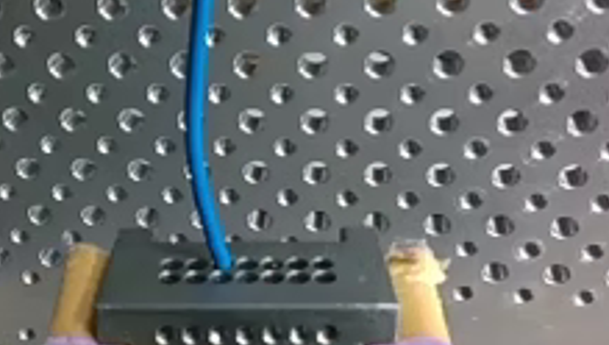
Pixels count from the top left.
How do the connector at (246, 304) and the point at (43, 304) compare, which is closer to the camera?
That's the connector at (246, 304).
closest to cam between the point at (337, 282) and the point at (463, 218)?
The closer one is the point at (337, 282).
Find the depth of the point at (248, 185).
Estimated at 27.9 centimeters.
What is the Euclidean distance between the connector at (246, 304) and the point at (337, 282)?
Approximately 1.3 centimeters.
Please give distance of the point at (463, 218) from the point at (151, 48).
I get 11.6 centimeters.
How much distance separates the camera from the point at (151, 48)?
Roughly 25.2 centimeters.
